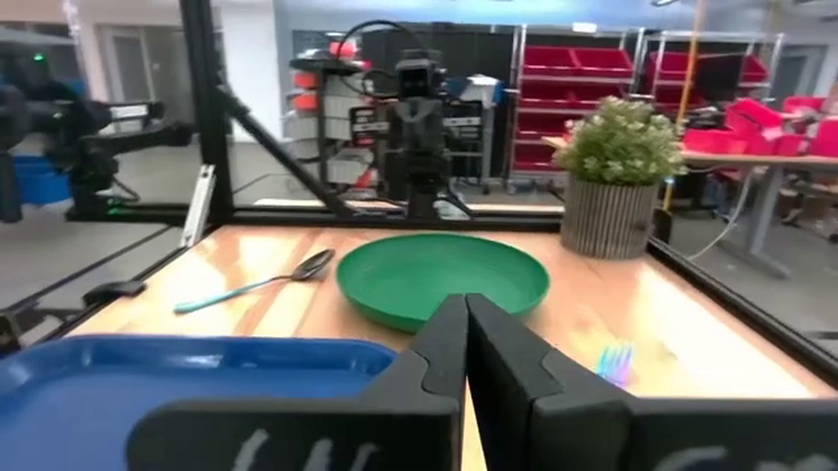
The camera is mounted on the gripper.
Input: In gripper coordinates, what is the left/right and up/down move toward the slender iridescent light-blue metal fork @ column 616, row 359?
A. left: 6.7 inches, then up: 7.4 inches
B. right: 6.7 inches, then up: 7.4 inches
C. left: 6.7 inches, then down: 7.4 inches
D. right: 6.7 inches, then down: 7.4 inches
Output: D
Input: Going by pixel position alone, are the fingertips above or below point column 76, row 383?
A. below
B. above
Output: B
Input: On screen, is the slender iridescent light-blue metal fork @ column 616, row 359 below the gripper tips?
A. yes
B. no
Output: A
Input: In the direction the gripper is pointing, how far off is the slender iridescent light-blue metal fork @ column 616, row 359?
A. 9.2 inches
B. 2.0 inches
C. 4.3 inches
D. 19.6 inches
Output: A
